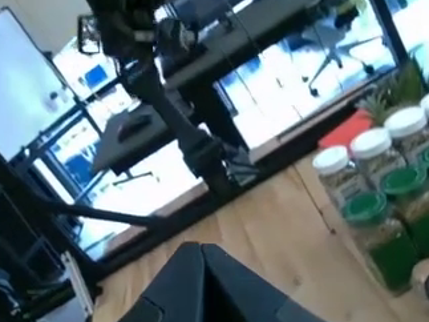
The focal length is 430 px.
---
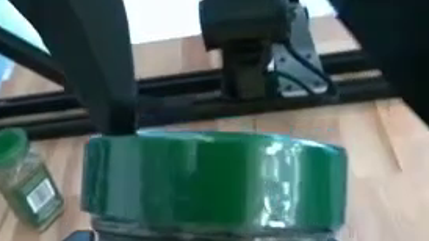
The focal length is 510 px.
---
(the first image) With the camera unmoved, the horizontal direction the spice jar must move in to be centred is left.
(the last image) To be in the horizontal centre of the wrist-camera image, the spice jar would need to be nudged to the right.
